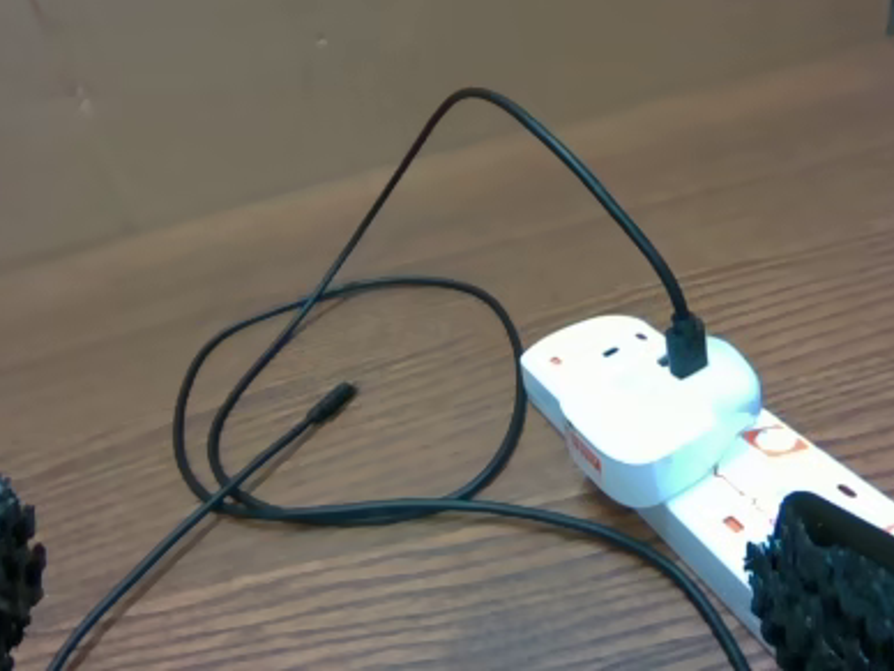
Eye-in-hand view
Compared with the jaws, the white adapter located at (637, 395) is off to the right.
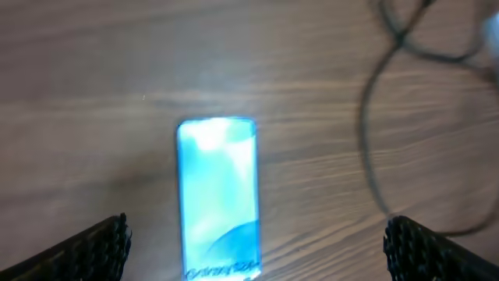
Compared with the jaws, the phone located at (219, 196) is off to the left.
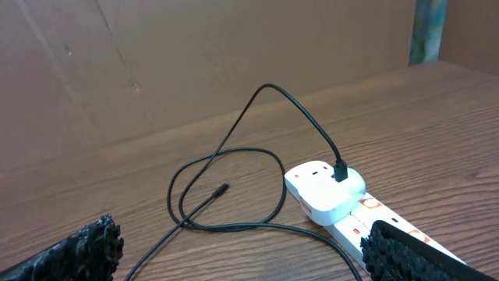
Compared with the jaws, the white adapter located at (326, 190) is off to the right.
